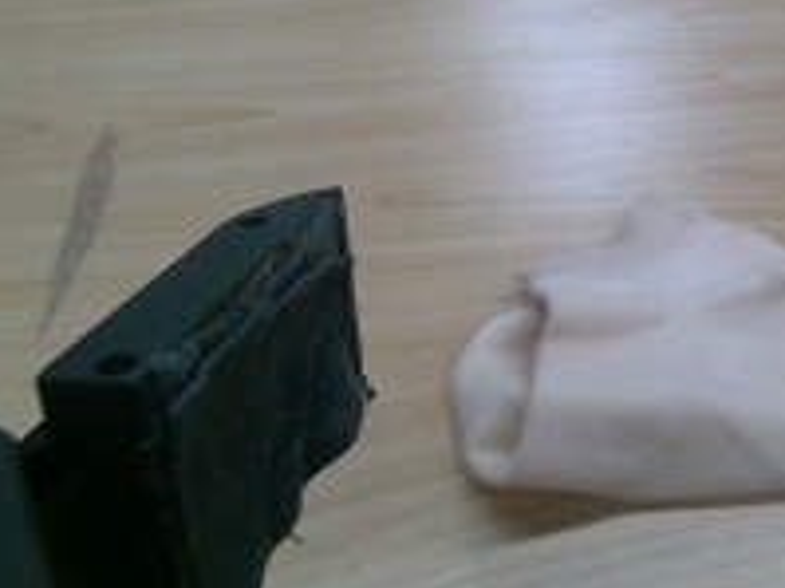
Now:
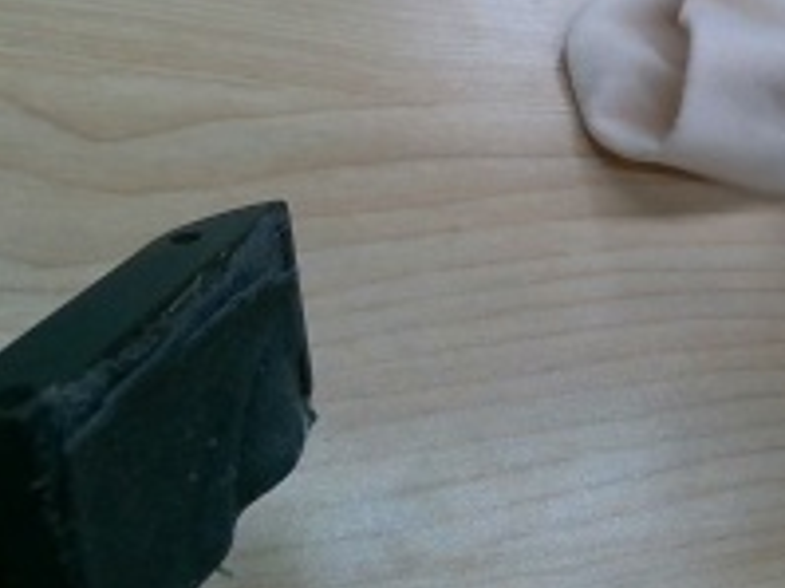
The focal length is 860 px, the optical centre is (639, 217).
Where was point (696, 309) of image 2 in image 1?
out of view
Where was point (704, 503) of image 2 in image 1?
out of view
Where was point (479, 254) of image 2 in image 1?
[375, 584]
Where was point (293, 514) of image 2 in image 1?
out of view
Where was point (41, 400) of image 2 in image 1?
on the gripper
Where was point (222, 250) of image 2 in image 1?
on the gripper
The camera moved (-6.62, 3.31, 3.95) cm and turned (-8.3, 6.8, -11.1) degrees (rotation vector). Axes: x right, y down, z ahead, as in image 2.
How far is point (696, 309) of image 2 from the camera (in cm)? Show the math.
Same point in image 1: out of view, so can't triangulate
Estimated depth ≈ 16.3 cm
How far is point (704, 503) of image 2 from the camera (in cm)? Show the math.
Same point in image 1: out of view, so can't triangulate
Estimated depth ≈ 14.0 cm
